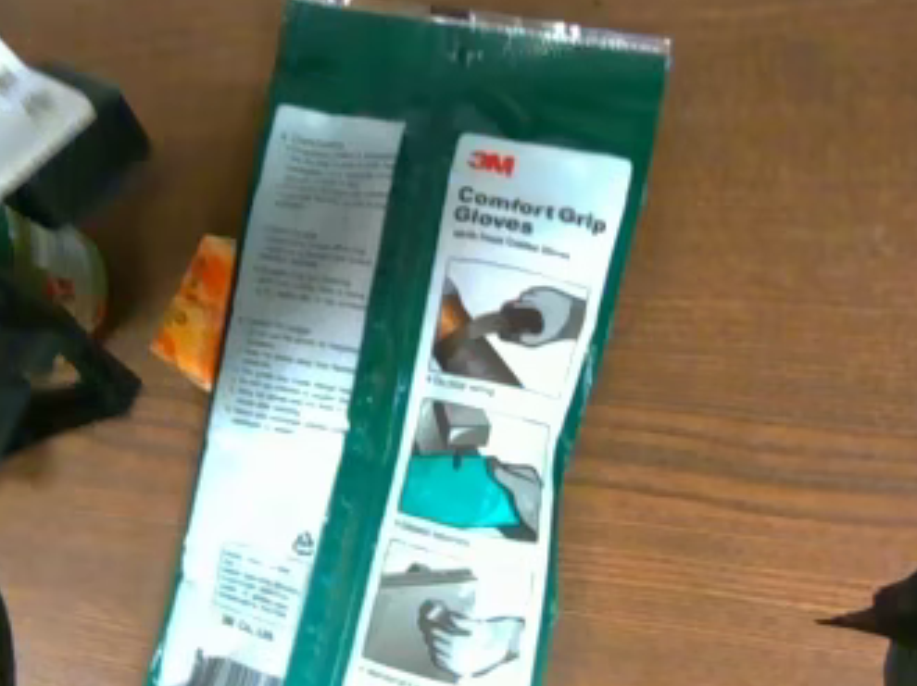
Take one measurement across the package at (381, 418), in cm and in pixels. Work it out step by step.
Physical size ~ 12.7 cm
Edges: (214, 386), (569, 455)
Size in the image = sqrt((569 - 214)**2 + (455 - 386)**2) = 362 px
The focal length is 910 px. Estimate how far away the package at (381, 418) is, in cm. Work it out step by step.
Distance from the camera = focal length * physical size / size in the image = 910 * 12.7 / 362 = 31.9 cm
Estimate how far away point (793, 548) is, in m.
0.281
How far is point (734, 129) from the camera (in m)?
0.322
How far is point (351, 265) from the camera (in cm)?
31.5
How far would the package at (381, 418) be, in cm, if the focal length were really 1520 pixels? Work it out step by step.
Distance from the camera = focal length * physical size / size in the image = 1520 * 12.7 / 362 = 53.3 cm
